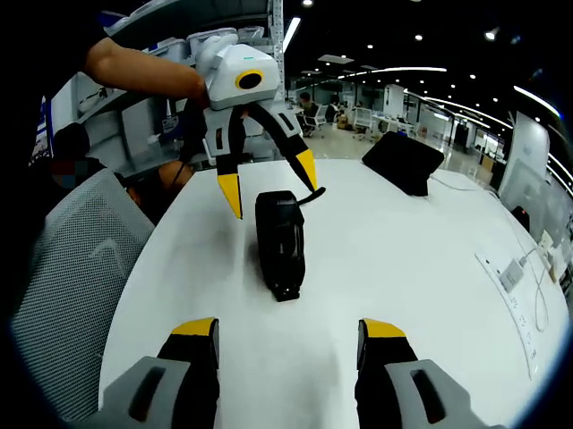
### depth from camera for the spot at pixel (311,110)
Answer in centimeters. A rough figure will do.
391

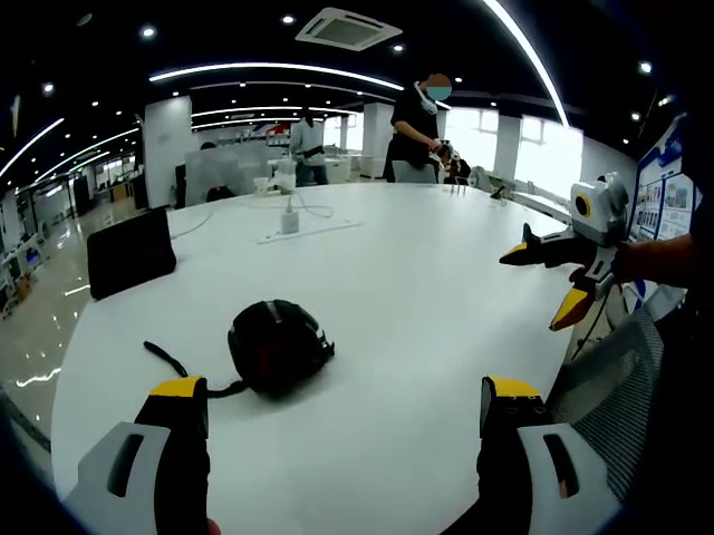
### depth from camera for the spot at pixel (237,341)
Answer in centimeters. A rough figure will do.
18

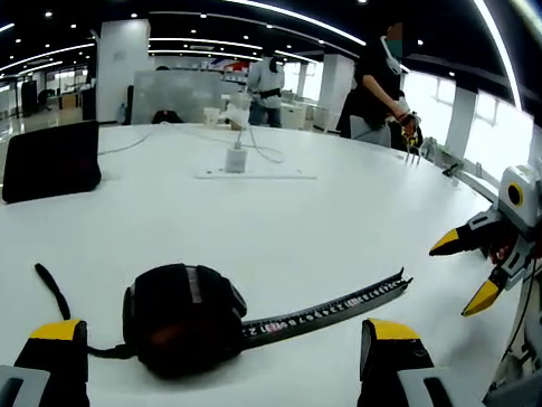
### depth from camera for the spot at pixel (303,94)
Answer in centimeters. A rough figure will do.
594

